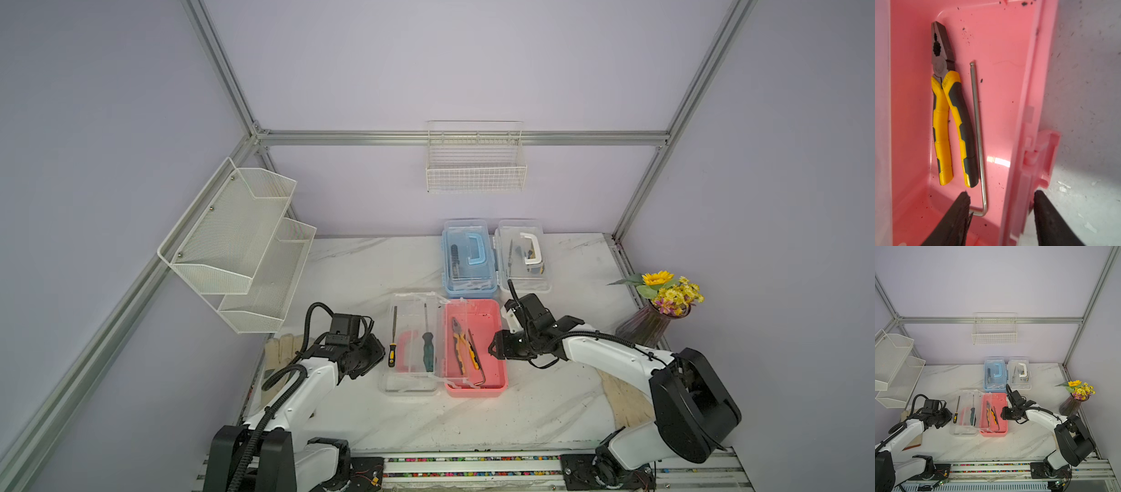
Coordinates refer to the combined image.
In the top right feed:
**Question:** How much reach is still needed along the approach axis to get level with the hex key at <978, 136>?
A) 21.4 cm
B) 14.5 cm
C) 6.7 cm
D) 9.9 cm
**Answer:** C

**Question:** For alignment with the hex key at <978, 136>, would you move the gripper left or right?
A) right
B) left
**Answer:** B

